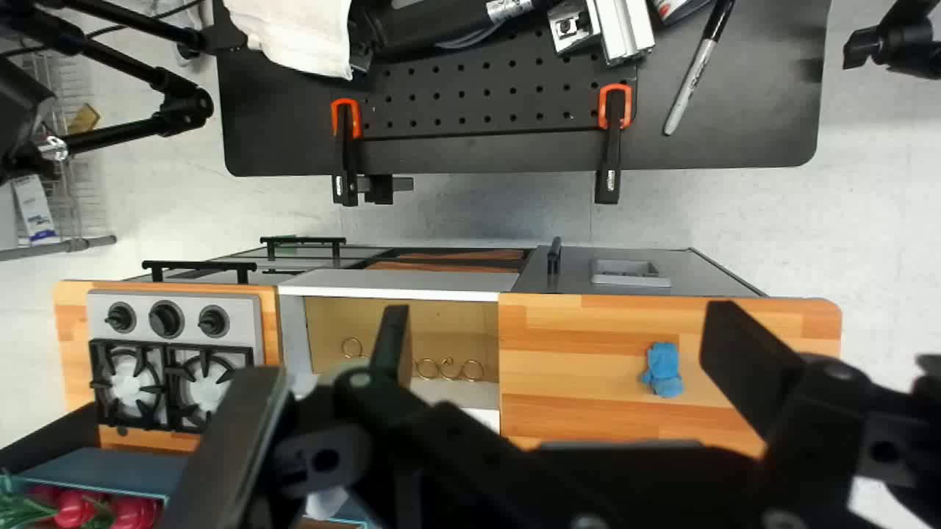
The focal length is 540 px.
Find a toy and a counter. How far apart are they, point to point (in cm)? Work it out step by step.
Toy: pixel (664, 369), depth ≈ 64.7 cm
Counter: pixel (566, 368), depth ≈ 70.8 cm
Gap across the image ≈ 10.7 cm
Depth gap = 70.8 - 64.7 = 6.1 cm
Straight-line distance = √(gap across the image² + depth gap²) = √(10.7² + 6.1²) = 12.3 cm
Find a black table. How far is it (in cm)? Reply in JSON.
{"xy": [501, 150], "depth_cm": 70.7}
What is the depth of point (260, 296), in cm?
82.1
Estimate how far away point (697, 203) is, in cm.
119.6
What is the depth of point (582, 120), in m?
0.67
